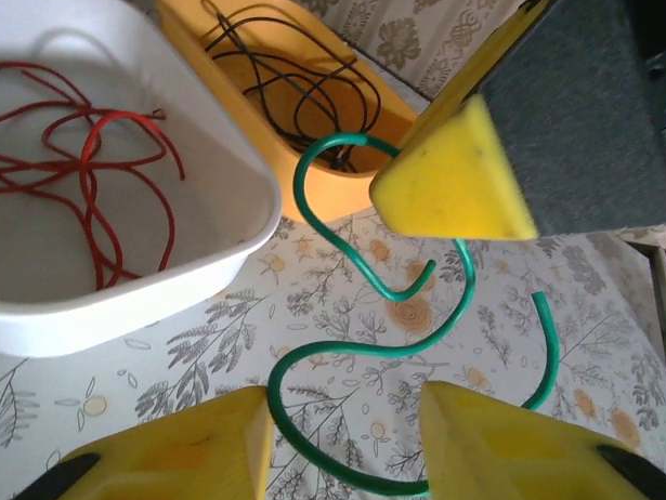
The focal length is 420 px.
Compare the depth of the surface at (618, 399) and the surface at (44, 220). Which is farther? Answer in a sentence. -> I think the surface at (618, 399).
How much larger is the depth of the surface at (625, 329) than that of the surface at (183, 68)? I need it in millimetres. Answer in a sentence. -> The gap is 145 millimeters.
How far does the camera sit from the surface at (312, 244)? I need it in millimetres. Tell me briefly. -> Around 316 millimeters.
